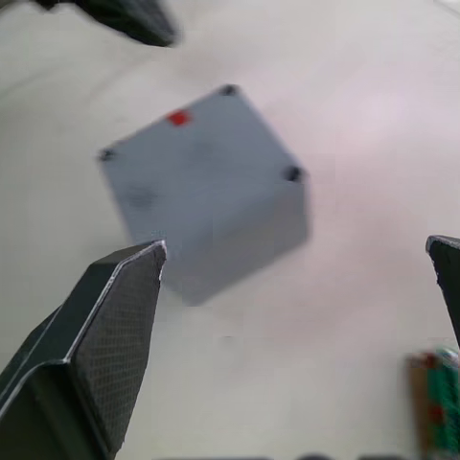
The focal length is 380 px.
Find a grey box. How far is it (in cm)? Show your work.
Position in the image: (204, 181)
Opposite edges: (132, 238), (283, 149)
Size in pixels = √((283 - 132)² + (238 - 149)²) = 175 px
Actual size ≈ 7.3 cm
Distance from the camera = focal length × actual size / size in pixels = 380 × 7.3 / 175 = 15.9 cm
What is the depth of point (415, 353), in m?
0.17
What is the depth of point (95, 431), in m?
0.06
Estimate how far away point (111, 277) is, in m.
0.07
